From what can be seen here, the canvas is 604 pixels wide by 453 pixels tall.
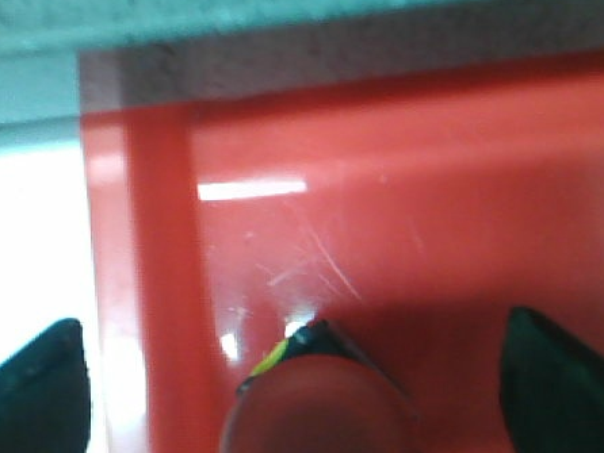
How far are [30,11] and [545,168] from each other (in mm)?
151

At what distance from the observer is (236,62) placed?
13.3 centimetres

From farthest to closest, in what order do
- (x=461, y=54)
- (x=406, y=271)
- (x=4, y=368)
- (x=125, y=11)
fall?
(x=406, y=271)
(x=461, y=54)
(x=125, y=11)
(x=4, y=368)

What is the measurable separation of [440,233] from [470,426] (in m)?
0.056

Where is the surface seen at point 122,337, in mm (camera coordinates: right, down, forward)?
(-47, 29, 178)

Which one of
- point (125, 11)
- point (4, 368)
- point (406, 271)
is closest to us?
point (4, 368)

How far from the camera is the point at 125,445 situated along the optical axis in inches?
6.92

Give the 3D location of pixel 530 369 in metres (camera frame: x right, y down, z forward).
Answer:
(0.035, 0.022, 0.105)

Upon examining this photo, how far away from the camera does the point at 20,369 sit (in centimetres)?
9.4

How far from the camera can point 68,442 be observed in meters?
0.104

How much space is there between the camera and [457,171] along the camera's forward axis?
0.205 meters

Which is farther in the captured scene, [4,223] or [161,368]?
[4,223]

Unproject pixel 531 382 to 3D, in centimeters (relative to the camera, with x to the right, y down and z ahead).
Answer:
(3.5, 2.4, 10.5)

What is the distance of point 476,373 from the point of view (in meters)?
0.201

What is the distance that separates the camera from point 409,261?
20.4 cm

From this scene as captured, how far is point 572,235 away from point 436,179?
1.69 inches

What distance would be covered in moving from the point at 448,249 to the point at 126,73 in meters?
0.114

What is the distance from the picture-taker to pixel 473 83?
202 mm

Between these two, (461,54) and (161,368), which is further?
(161,368)

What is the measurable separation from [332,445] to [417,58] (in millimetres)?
79

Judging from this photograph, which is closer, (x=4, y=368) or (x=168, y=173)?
(x=4, y=368)

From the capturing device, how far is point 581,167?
20.3 centimetres

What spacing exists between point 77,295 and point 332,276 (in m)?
0.080
